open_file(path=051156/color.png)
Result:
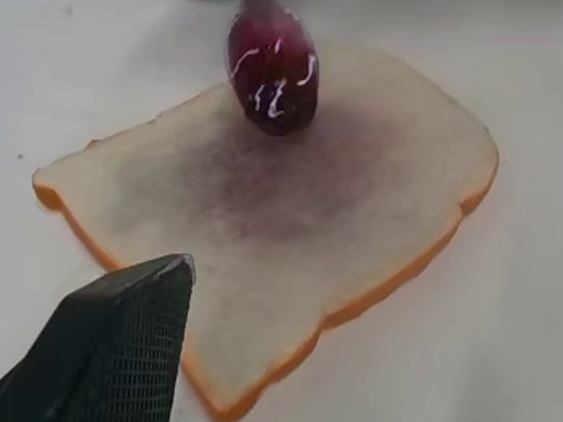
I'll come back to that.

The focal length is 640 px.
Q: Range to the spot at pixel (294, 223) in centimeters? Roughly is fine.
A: 20 cm.
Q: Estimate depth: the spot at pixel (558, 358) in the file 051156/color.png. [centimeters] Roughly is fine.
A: 17 cm.
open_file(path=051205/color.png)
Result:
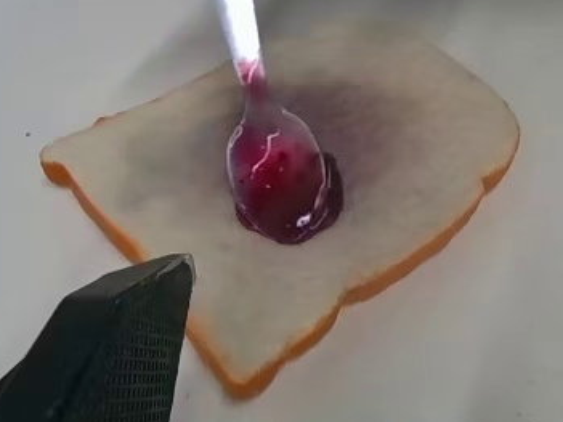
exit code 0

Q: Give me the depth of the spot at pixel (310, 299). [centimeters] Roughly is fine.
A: 17 cm.
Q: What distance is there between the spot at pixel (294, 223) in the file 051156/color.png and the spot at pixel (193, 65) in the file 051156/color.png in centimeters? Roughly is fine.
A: 10 cm.
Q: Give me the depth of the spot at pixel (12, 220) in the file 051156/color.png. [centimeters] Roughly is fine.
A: 22 cm.
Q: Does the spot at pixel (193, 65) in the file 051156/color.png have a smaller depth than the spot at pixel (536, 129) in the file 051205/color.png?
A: Nope.
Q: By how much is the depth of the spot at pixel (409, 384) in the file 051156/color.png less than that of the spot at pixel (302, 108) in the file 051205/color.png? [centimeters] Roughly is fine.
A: 4 cm.
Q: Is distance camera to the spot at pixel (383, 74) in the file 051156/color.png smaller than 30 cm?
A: Yep.
